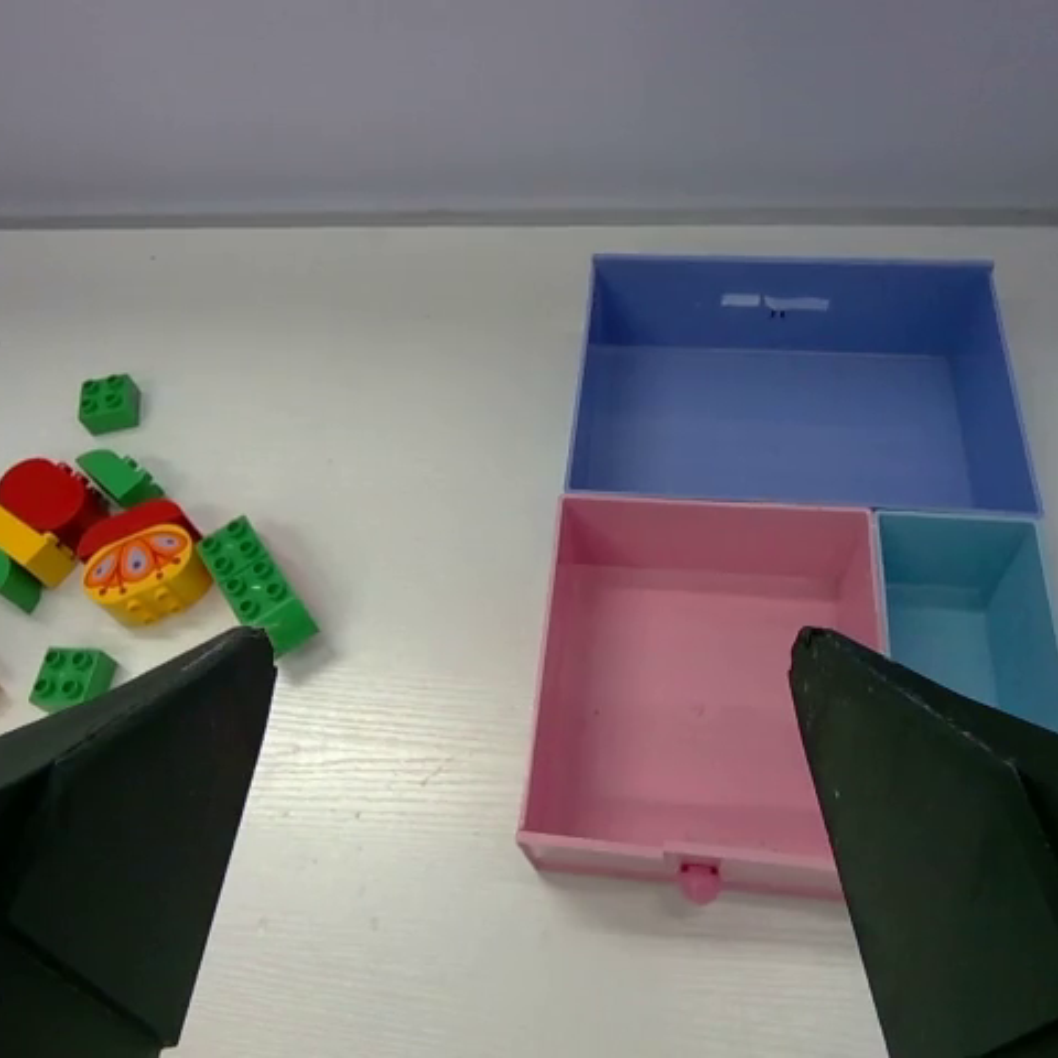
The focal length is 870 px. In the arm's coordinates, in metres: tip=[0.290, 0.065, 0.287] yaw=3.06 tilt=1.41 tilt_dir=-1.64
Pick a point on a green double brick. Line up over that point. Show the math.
Green double brick: at (254, 583)
Going straight down, the gripper lands at: (589, 903)
Gap right in the picture ≈ -0.169 m
Gap up in the picture ≈ 0.152 m
Picture right, in the arm's axes = (cos(yaw), sin(yaw)) = (cos(3.06), sin(3.06)) = (-0.997, 0.082)
Picture up, in the arm's axes = (-sin(yaw), cos(yaw)) = (-0.082, -0.997)
Move = gap right × picture right + gap up × picture up = -0.169 × (-0.997, 0.082) + 0.152 × (-0.082, -0.997) = (0.156, -0.165) m
Goal = tip + move = (0.290, 0.065) + (0.156, -0.165) = (0.446, -0.100) m
Length of the move = √(0.156² + (-0.165)²) = 0.227 m
Lined up to begin with (within 0.02 m)? 0.227 ≥ 0.02, so no
